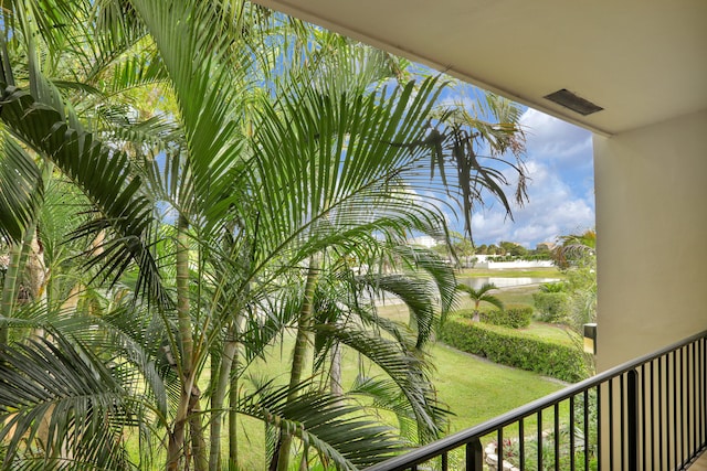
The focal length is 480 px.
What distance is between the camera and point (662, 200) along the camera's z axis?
3.01m

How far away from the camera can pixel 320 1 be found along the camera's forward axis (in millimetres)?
1659

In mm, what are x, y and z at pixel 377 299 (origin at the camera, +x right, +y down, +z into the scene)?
(132, 357, 2658)

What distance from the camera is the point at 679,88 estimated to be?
2.47 m

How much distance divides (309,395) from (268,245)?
1.77ft

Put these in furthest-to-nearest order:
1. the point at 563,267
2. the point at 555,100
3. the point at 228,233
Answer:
the point at 563,267
the point at 555,100
the point at 228,233

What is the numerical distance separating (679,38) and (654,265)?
1.60m

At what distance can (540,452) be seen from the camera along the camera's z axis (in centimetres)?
122

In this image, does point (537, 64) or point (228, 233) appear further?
point (537, 64)

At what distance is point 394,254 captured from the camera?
2568 mm

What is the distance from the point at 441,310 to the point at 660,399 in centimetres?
126

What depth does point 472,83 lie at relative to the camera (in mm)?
2338

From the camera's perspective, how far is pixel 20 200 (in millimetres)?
1636

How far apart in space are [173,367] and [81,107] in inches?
71.9

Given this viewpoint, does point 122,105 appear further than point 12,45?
Yes

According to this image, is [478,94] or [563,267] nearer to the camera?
[478,94]

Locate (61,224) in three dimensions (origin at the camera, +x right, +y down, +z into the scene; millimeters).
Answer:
(-1856, -70, 3031)

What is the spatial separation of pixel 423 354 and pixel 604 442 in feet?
4.73

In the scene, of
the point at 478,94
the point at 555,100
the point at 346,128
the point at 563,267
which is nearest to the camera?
the point at 346,128

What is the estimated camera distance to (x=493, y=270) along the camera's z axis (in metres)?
8.97

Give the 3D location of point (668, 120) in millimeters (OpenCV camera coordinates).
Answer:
(1967, -717, 2977)

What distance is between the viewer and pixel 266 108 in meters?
1.63

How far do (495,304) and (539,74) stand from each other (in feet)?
24.1
